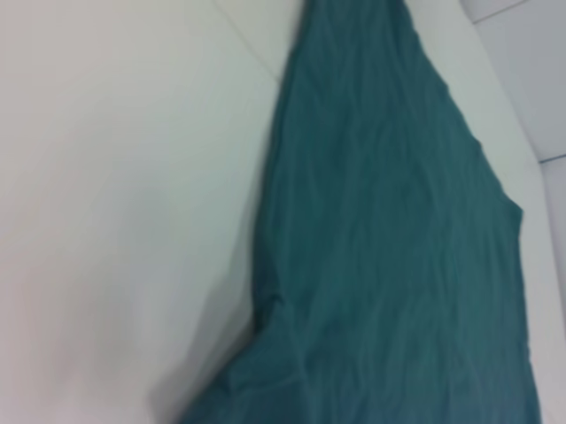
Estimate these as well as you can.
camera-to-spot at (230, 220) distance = 10.7 in
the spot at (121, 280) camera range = 8.2 in
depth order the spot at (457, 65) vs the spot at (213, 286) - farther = the spot at (457, 65)
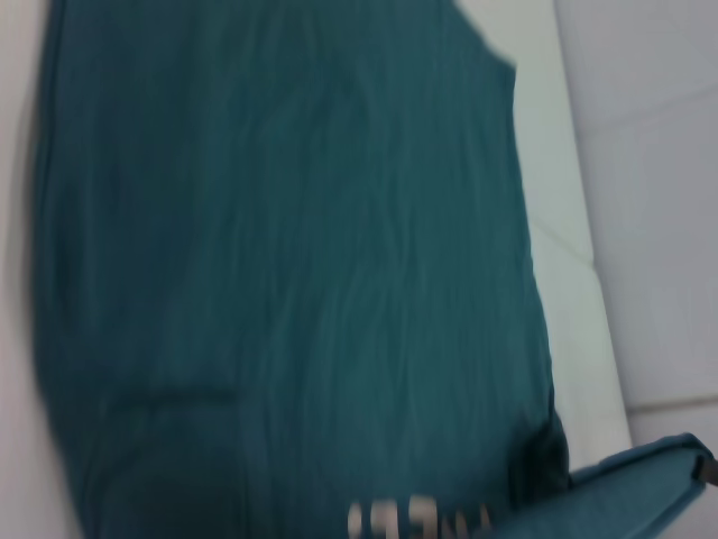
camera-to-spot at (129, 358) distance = 10.4 in
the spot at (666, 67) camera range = 36.4 in
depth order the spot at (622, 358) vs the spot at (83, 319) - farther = the spot at (622, 358)
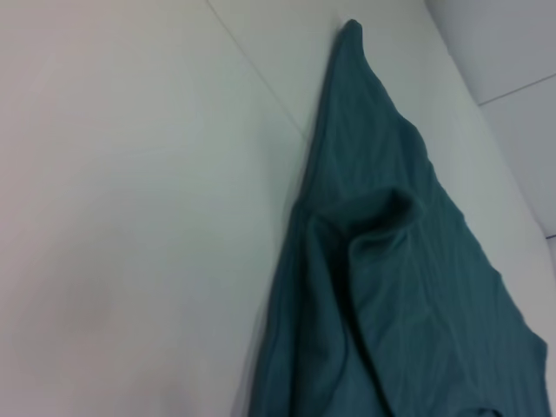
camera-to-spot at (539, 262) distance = 37.4 in
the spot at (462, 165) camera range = 27.1 in
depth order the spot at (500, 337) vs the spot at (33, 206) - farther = the spot at (500, 337)
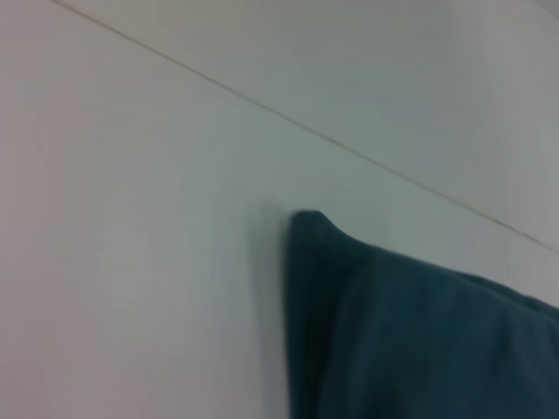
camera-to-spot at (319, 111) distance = 12.9 in
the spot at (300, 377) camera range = 8.4 in
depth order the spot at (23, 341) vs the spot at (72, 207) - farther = the spot at (72, 207)
